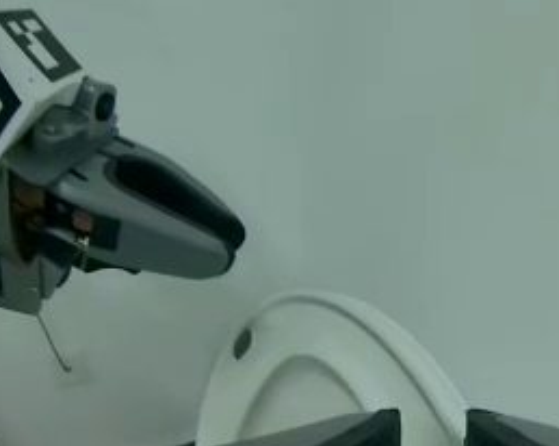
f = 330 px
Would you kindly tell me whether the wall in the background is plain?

Yes, it is plain.

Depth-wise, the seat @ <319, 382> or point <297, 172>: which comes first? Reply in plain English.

Looks like the seat @ <319, 382>.

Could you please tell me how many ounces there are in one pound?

There are 16 ounces in one pound.

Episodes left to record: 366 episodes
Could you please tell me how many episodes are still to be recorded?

There are 366 episodes left to record.

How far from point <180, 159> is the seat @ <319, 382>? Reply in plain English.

Estimated: 65.9 centimeters.

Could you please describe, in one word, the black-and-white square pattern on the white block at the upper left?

Checkered

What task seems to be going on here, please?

A robot seems to be raising or lowering a toilet seat or lid.

